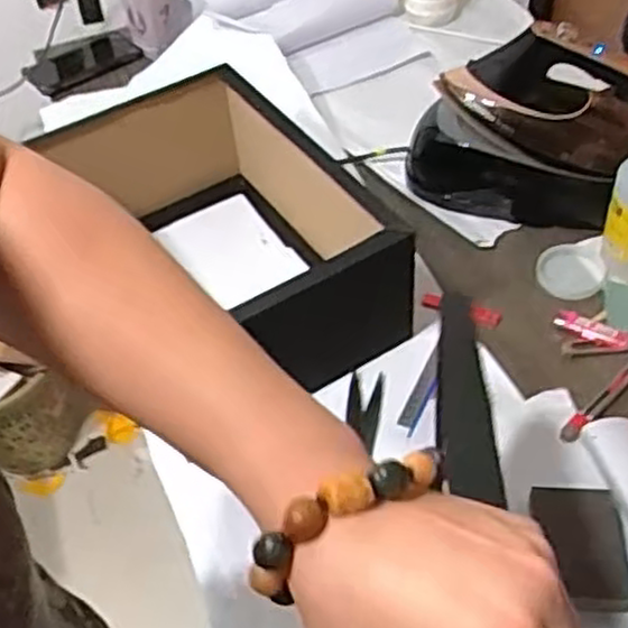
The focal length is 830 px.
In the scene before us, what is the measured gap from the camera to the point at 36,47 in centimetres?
133.4

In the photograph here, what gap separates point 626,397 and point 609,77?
351 mm

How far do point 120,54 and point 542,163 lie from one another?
0.709m

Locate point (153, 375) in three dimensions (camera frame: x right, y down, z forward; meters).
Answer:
(-0.062, 0.023, 0.321)

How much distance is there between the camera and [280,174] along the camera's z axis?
39.38 inches

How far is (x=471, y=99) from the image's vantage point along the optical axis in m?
0.941

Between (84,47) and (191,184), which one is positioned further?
(84,47)

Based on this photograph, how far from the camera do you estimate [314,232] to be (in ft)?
3.439

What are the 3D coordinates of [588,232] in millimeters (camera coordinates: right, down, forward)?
(308, -91, 927)

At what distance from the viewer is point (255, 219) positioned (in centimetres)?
101.3

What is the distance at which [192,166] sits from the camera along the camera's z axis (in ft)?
3.409

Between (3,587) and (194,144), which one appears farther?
(194,144)

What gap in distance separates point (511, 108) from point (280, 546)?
758 millimetres

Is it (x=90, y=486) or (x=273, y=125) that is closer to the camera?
(x=273, y=125)

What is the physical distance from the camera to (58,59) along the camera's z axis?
133.6cm

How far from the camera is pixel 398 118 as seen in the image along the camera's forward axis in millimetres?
1180

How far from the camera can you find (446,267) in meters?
0.926

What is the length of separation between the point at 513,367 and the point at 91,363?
1.887 feet

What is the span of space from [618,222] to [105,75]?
0.833 m

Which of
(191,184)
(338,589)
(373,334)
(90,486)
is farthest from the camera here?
(90,486)

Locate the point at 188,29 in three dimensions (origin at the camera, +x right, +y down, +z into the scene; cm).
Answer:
(-18.1, -41.2, 120.5)

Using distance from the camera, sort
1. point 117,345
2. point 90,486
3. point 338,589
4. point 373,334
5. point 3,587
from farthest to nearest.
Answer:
point 90,486, point 373,334, point 117,345, point 338,589, point 3,587

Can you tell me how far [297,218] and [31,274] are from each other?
71.5cm
